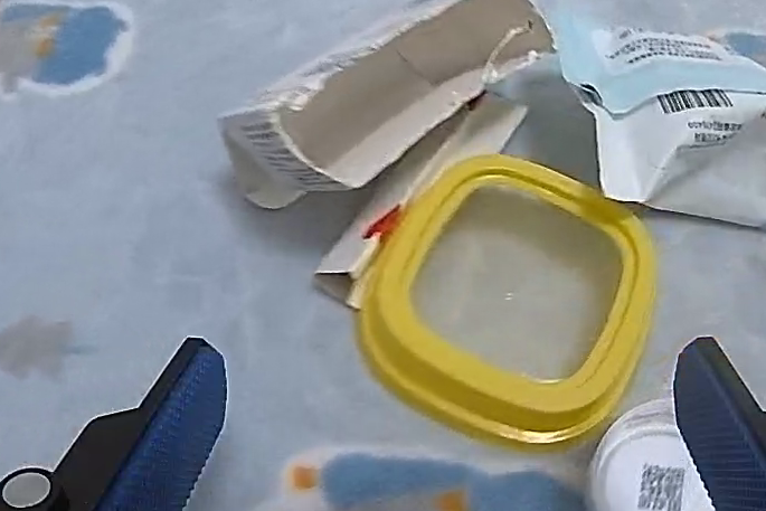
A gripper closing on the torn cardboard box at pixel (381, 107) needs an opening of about 3cm.
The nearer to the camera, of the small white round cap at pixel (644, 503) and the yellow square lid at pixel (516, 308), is the small white round cap.
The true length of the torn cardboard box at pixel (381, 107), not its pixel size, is 9cm.
